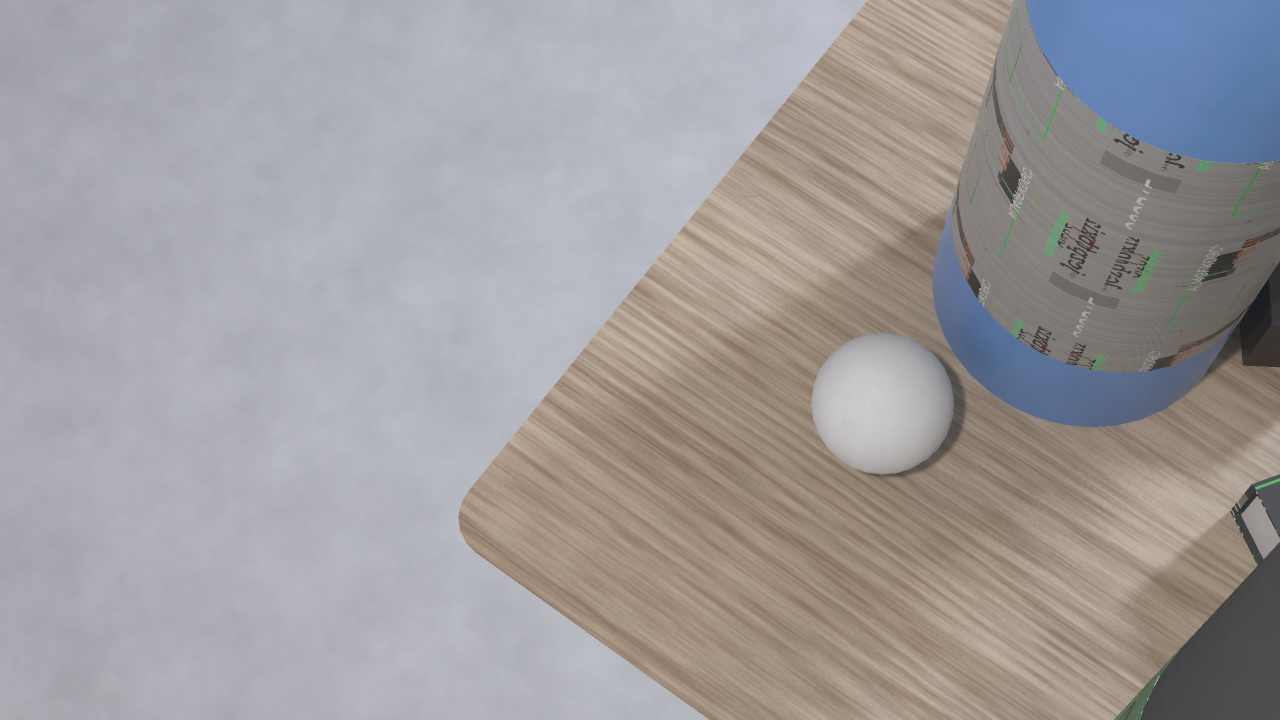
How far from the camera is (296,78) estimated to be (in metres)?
1.645

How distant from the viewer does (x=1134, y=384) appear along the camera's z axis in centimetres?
54.7

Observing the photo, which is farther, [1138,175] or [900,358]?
[900,358]

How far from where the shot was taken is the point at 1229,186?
442mm

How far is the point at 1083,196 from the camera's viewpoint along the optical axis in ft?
1.529

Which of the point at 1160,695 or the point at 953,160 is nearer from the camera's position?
the point at 1160,695

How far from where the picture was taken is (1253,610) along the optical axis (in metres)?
0.311

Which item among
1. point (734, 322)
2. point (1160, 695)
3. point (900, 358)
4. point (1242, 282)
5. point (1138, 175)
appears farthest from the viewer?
point (734, 322)

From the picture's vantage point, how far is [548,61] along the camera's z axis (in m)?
1.652

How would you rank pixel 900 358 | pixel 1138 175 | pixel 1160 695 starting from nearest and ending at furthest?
pixel 1160 695 < pixel 1138 175 < pixel 900 358

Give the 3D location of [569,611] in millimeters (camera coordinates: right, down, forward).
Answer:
(-20, 70, 552)

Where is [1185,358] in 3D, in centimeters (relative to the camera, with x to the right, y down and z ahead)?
(14.8, 0.0, 53.8)

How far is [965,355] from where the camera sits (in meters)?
0.577

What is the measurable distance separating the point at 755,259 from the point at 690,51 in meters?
1.084

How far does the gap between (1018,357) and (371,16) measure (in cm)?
120.3

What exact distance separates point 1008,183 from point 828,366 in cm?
8.3

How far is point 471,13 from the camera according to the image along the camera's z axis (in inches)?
65.80

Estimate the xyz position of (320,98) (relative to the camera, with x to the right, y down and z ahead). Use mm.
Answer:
(-265, -217, 1638)

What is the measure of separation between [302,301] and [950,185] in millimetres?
1022

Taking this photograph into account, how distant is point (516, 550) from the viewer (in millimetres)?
559

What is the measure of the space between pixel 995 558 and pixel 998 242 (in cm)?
9.7

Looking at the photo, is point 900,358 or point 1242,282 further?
point 900,358

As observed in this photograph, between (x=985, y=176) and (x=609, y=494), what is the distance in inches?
5.60
